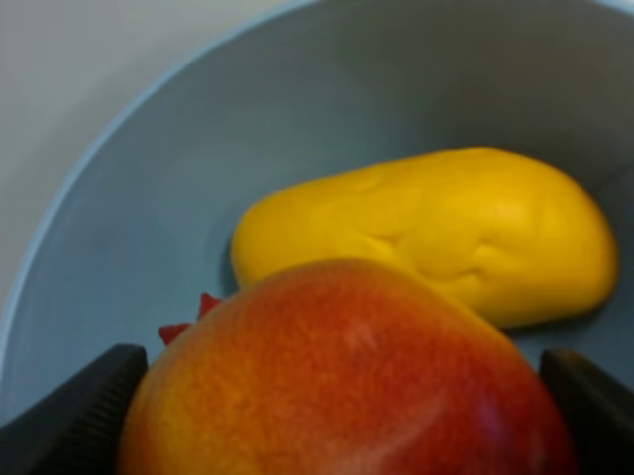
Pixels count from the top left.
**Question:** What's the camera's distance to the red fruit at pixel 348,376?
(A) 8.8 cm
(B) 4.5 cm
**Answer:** A

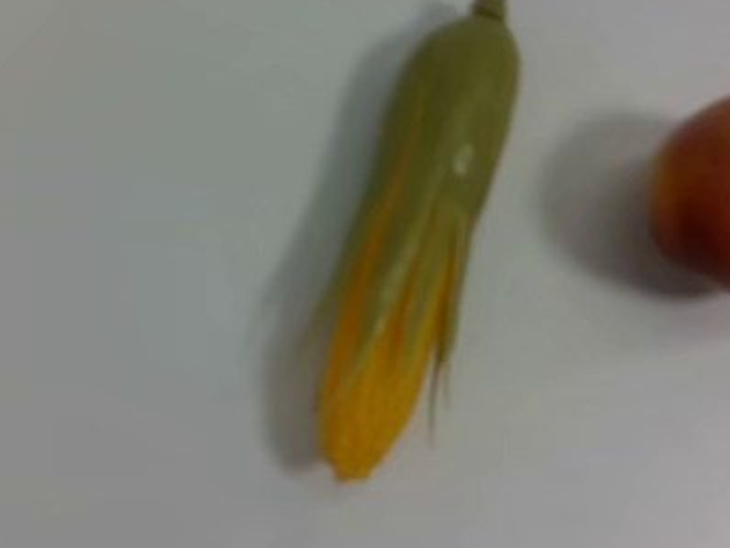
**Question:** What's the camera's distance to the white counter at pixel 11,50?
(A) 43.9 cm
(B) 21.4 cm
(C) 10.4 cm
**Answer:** A

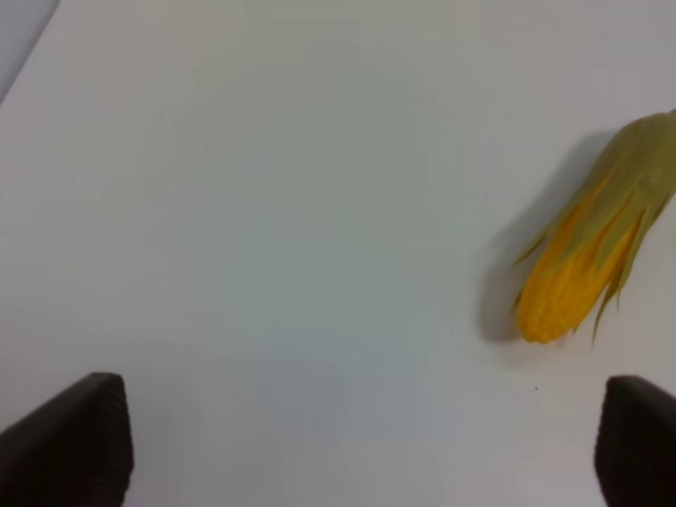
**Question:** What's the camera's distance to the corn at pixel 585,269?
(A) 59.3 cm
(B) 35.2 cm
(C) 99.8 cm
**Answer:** B

